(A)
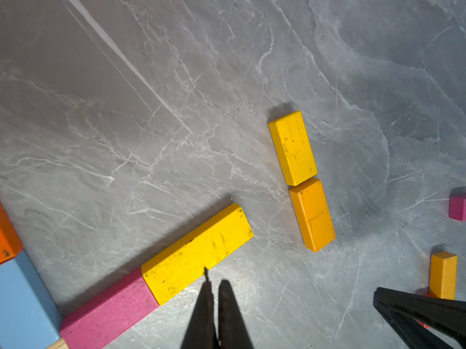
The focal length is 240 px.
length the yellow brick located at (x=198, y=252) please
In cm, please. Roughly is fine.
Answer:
9 centimeters
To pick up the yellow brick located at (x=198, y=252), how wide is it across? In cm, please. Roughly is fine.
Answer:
3 centimeters
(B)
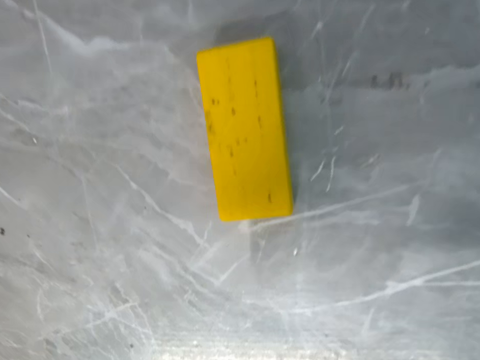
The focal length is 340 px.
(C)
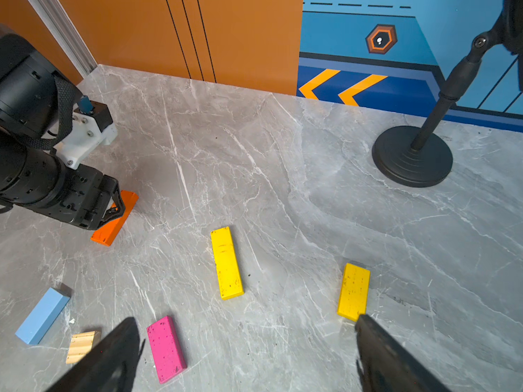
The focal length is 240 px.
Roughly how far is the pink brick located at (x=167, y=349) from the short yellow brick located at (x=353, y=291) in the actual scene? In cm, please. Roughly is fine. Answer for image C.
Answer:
23 centimeters
